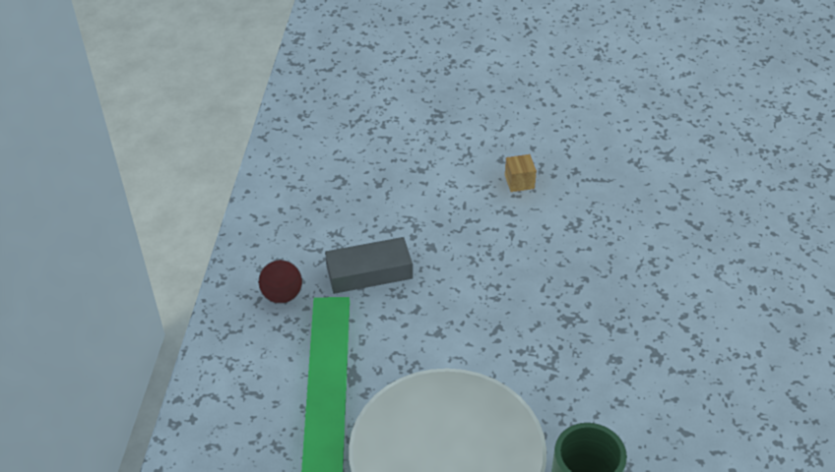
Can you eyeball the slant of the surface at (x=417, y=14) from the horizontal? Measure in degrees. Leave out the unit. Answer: 0
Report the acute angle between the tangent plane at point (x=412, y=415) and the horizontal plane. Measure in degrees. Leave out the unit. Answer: 36
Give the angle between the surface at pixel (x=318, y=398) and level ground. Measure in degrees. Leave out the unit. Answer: 0
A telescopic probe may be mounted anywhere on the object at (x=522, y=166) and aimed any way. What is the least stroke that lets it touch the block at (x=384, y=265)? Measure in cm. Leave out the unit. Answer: 13.2
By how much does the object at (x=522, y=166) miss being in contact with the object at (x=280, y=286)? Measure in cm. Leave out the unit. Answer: 23.5
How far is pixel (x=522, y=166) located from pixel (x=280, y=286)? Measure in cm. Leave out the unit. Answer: 27.7
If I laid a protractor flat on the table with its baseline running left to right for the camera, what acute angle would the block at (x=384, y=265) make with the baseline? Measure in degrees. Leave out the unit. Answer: 14
